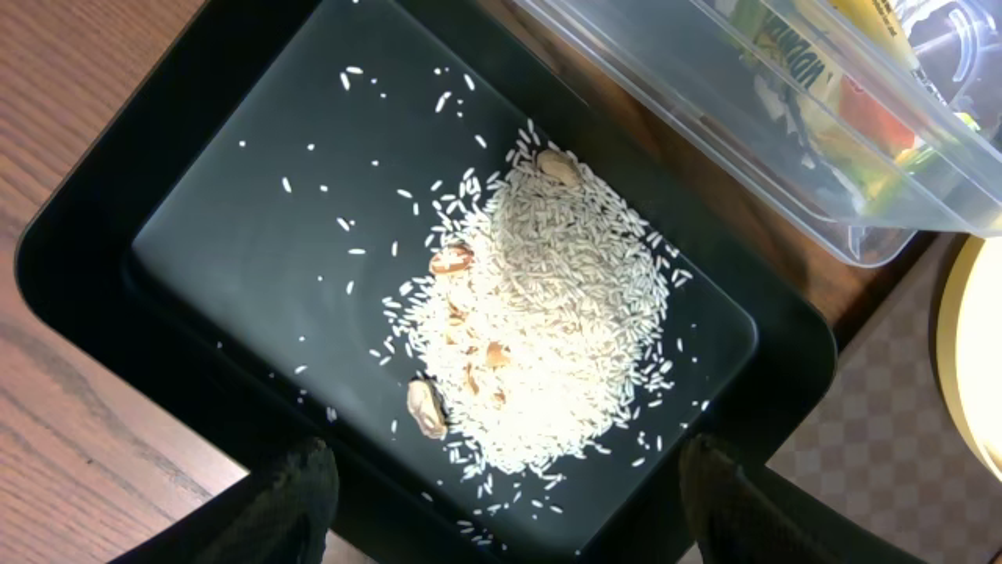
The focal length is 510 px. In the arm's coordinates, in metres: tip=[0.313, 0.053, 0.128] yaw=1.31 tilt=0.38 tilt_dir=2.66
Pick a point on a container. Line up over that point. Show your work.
Container: pixel (850, 132)
Going straight down, the gripper lands at: (477, 334)
Gap right in the picture ≈ 0.128 m
Gap up in the picture ≈ 0.081 m
Picture right, in the arm's axes = (cos(yaw), sin(yaw)) = (cos(1.31), sin(1.31)) = (0.258, 0.966)
Picture up, in the arm's axes = (-sin(yaw), cos(yaw)) = (-0.966, 0.258)
Move = gap right * picture right + gap up * picture up = 0.128 * (0.258, 0.966) + 0.081 * (-0.966, 0.258) = (-0.045, 0.145) m
New position = tip + move = (0.313, 0.053) + (-0.045, 0.145) = (0.268, 0.198) m
Distance to move = sqrt((-0.045)^2 + 0.145^2) = 0.152 m
Lined up already (within 0.02 m)? 0.152 >= 0.02, so no
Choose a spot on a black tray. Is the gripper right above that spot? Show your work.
Black tray: pixel (190, 298)
Going straight down, the gripper lands at: (477, 334)
Gap right in the picture ≈ -0.125 m
Gap up in the picture ≈ 0.015 m
Picture right, in the arm's axes = (cos(yaw), sin(yaw)) = (cos(1.31), sin(1.31)) = (0.258, 0.966)
Picture up, in the arm's axes = (-sin(yaw), cos(yaw)) = (-0.966, 0.258)
Move = gap right * picture right + gap up * picture up = -0.125 * (0.258, 0.966) + 0.015 * (-0.966, 0.258) = (-0.047, -0.117) m
New position = tip + move = (0.313, 0.053) + (-0.047, -0.117) = (0.266, -0.064) m
Distance to move = sqrt((-0.047)^2 + (-0.117)^2) = 0.126 m
Lined up (within 0.02 m)? 0.126 >= 0.02, so no
